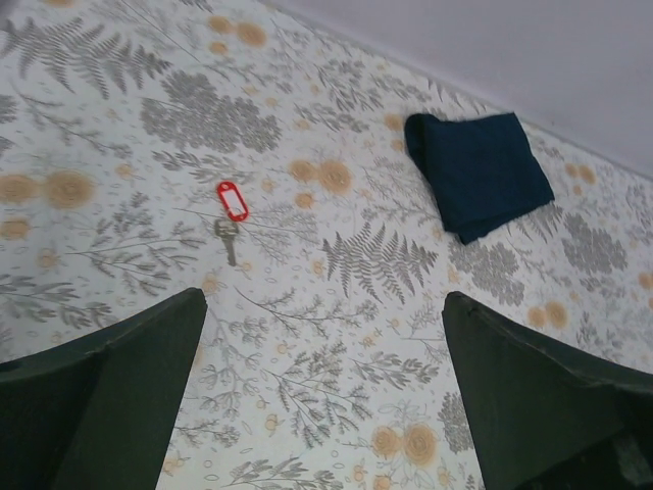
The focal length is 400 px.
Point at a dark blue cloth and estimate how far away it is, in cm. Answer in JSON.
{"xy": [486, 178], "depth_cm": 55.3}
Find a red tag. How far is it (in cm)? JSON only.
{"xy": [230, 196], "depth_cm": 42.0}
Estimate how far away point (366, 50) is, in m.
0.588
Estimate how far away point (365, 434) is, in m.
0.393
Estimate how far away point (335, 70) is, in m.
0.547
